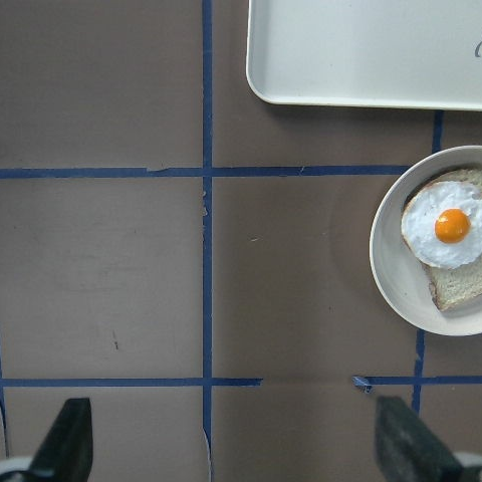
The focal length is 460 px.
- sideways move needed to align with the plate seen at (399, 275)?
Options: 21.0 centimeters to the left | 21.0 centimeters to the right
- 21.0 centimeters to the right
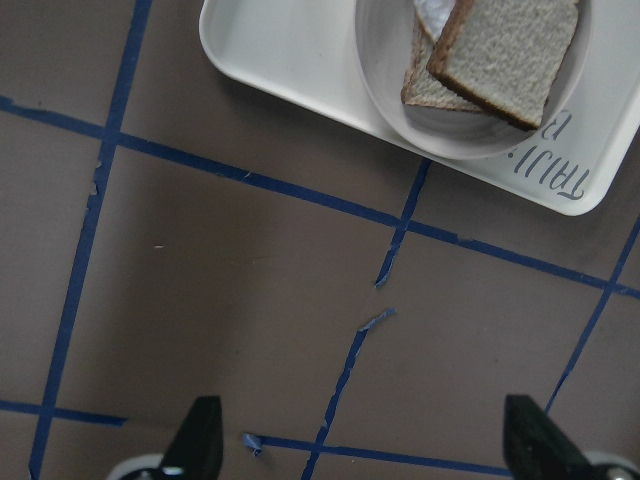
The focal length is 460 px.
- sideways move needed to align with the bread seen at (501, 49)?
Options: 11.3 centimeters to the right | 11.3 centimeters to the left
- 11.3 centimeters to the right
